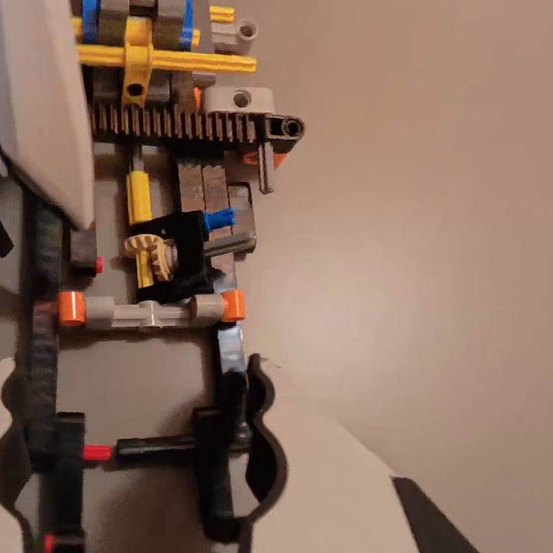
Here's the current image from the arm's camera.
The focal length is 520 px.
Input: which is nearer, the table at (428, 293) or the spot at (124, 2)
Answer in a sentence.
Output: The spot at (124, 2) is nearer the lens.
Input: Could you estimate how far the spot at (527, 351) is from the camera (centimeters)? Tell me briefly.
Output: About 20.4 cm.
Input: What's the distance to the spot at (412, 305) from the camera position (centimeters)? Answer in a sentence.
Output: Its depth is about 19.6 cm.
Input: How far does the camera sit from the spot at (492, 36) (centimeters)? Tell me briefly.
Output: 24.6 cm or so.
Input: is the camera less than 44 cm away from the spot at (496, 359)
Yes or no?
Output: yes
